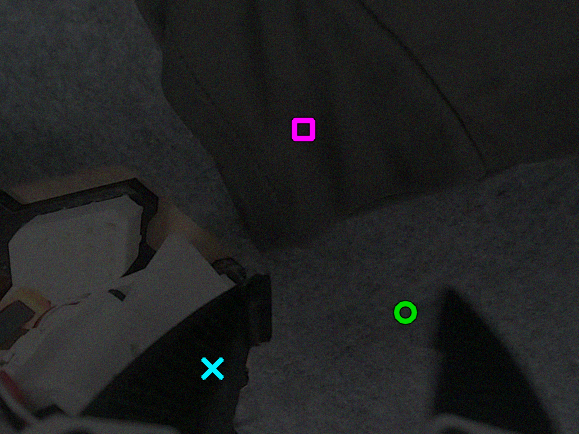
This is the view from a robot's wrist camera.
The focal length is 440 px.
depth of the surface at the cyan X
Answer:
95mm
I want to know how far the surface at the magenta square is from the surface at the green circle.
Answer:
99mm
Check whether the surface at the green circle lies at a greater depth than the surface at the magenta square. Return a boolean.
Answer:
true
